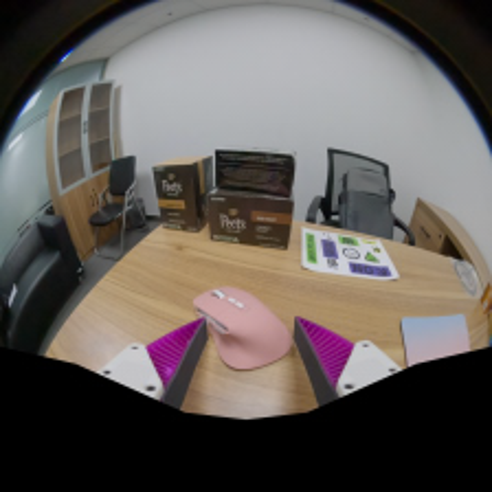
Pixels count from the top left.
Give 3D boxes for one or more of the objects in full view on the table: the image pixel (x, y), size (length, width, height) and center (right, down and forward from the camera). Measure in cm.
- pink computer mouse: [247, 334]; [10.9, 6.8, 4.5]; [-0.8, 8.8, 19.7] cm

